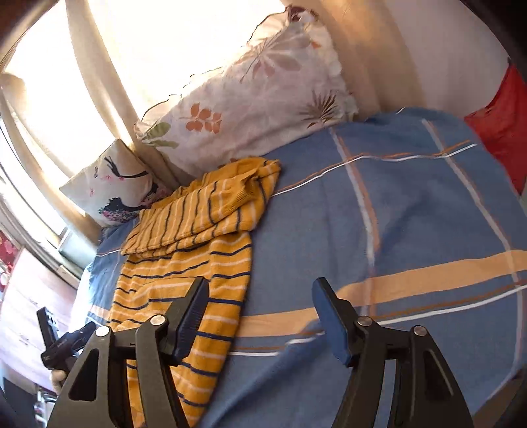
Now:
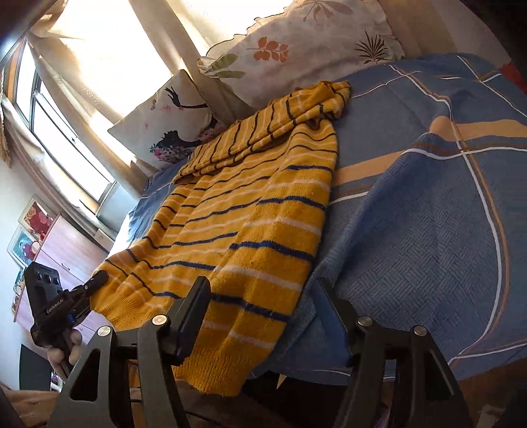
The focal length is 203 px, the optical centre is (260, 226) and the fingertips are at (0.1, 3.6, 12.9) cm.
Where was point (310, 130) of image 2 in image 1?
[227, 241]
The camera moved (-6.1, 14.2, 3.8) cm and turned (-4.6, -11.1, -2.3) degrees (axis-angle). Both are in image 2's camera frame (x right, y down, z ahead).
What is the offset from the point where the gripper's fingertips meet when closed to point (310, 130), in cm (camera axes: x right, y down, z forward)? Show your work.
In image 1: (227, 241)
Lens distortion: too large to triangulate
Estimated depth ≈ 24.4 cm
Right of the camera ≈ 6.7 cm
Down from the camera ≈ -12.8 cm
From the fingertips = (right, down, depth) - fingertips = (6.7, -12.8, 24.4) - (0.1, 3.6, 12.9) = (6.6, -16.4, 11.5) cm
Is that point where the fingertips would close? no
